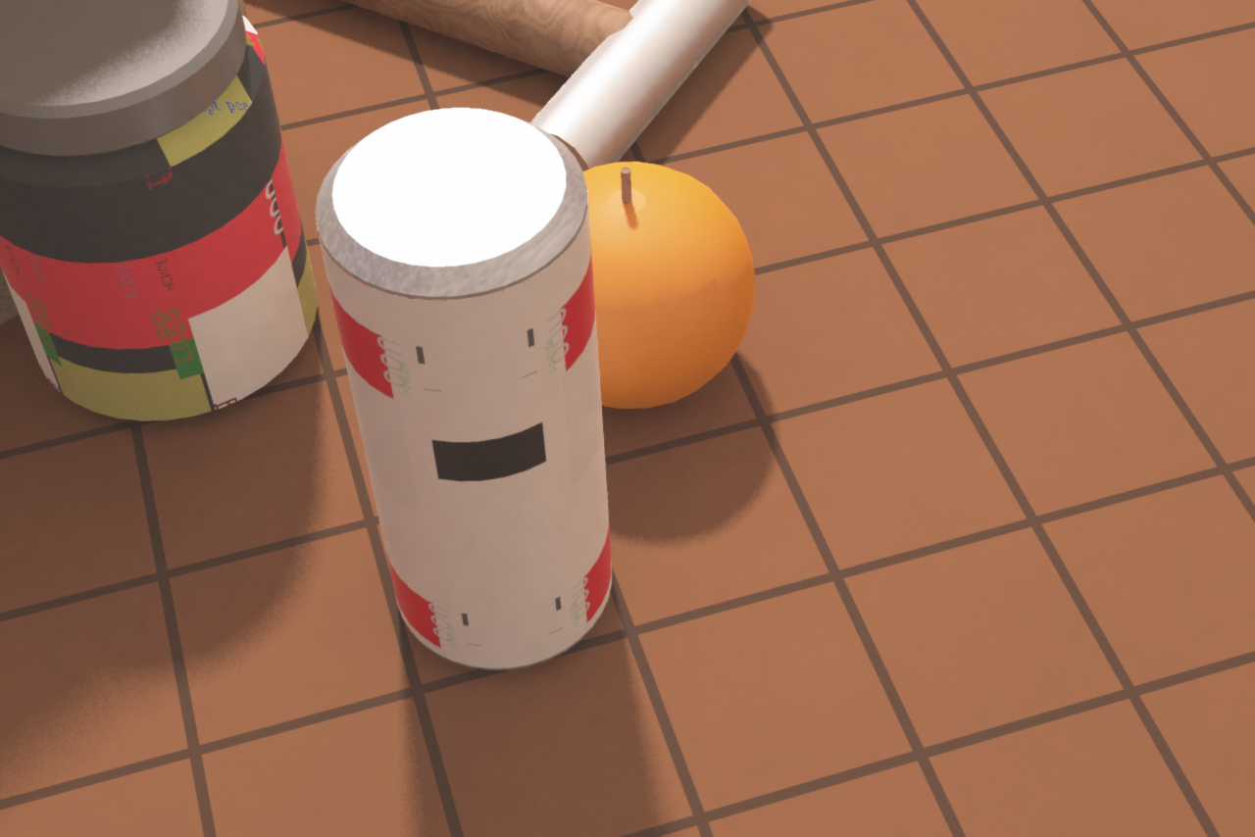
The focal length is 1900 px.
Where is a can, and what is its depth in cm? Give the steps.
Location: (475, 378)
Endpoints: (357, 414), (598, 363)
Span in the image = sqrt((598 - 357)^2 + (414 - 363)^2) = 246 px
True span ≈ 5.1 cm
Depth = focal length * true span / span in the image = 1900 * 5.1 / 246 = 39.4 cm
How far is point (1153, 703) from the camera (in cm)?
44.1
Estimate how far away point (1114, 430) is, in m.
0.49
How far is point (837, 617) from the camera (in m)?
0.46
